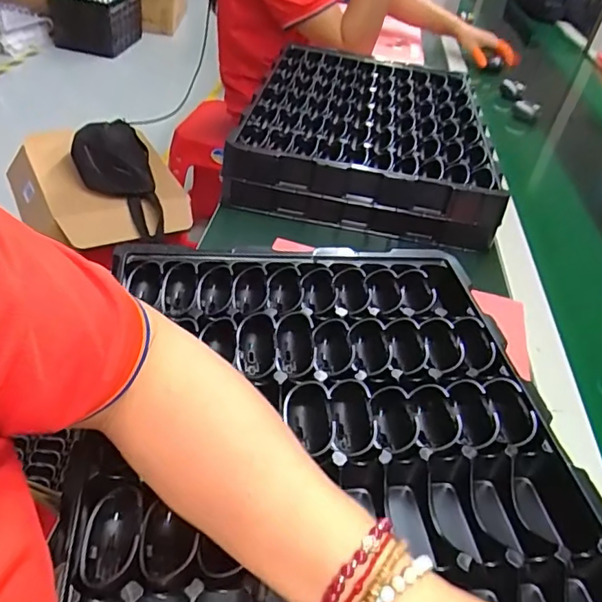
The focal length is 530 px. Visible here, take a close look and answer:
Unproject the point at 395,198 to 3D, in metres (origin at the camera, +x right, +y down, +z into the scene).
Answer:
(0.108, -0.118, 0.604)

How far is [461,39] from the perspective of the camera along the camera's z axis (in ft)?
3.670

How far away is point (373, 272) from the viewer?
0.509m

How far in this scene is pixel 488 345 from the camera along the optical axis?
445 millimetres

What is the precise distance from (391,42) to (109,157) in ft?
2.202

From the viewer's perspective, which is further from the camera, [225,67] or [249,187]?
[225,67]

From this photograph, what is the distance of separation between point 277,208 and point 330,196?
6.5 cm

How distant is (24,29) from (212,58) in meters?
1.241

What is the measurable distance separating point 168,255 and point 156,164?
0.672 metres

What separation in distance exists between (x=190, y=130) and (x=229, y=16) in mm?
309

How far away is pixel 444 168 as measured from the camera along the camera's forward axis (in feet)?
2.193

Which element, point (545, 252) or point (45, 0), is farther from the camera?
point (45, 0)

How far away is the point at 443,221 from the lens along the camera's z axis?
60.8cm

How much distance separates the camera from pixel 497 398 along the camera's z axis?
1.369 feet

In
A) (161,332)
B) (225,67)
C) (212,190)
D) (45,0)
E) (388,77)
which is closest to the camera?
(161,332)

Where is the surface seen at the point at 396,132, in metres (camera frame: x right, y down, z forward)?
(0.131, -0.231, 0.721)

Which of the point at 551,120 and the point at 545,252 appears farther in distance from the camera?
the point at 551,120

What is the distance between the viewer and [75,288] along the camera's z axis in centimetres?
25.0

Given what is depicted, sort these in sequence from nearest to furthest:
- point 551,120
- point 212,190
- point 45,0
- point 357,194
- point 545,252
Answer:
point 357,194 < point 545,252 < point 212,190 < point 551,120 < point 45,0

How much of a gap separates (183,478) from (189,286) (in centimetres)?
23.2

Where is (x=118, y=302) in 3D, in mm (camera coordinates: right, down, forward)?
(-97, 1, 279)

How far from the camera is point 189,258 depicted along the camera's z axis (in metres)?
0.478

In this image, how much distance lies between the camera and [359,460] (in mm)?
355
